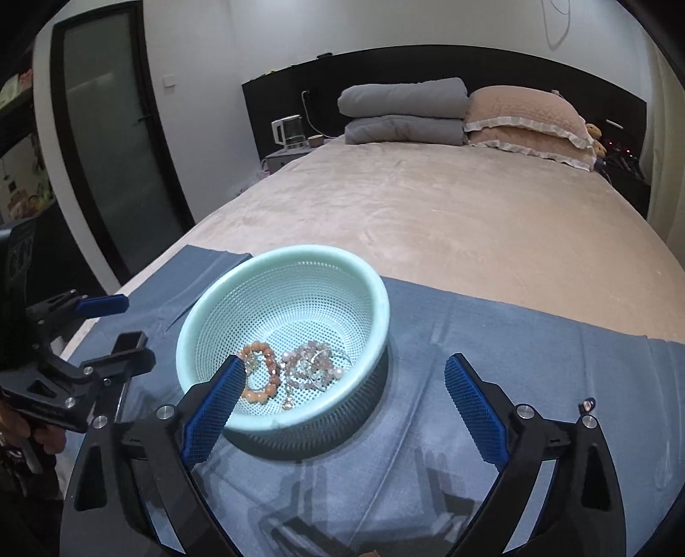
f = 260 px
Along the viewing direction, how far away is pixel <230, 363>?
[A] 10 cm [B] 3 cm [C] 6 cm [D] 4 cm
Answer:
[A]
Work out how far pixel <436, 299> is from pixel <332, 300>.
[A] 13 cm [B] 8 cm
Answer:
[A]
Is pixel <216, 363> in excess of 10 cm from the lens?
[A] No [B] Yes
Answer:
[B]
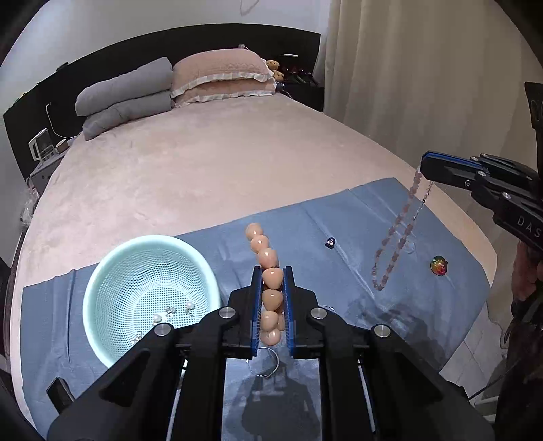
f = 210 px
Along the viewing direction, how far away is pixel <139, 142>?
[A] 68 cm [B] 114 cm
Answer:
[A]
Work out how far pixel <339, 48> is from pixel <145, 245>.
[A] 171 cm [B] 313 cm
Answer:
[A]
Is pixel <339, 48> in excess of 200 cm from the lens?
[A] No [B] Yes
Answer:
[A]
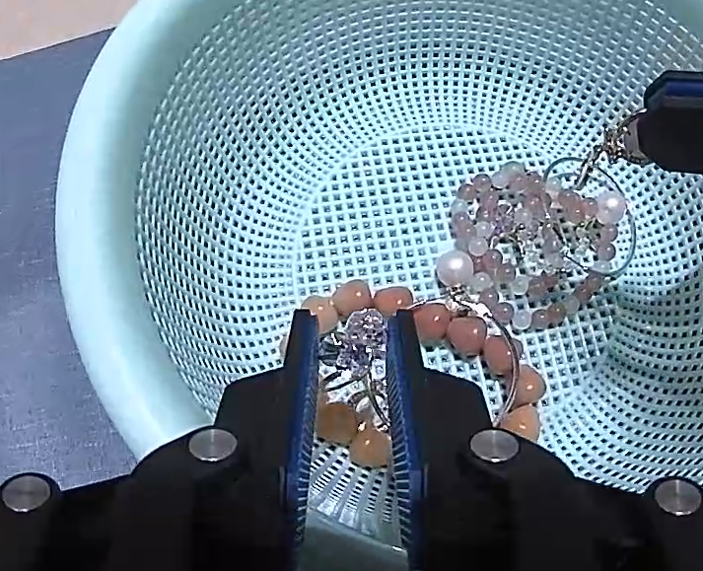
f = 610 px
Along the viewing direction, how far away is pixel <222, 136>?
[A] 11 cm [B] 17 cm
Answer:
[B]
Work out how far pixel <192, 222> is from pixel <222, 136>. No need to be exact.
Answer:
3 cm.
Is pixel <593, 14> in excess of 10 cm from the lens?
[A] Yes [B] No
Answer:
[A]
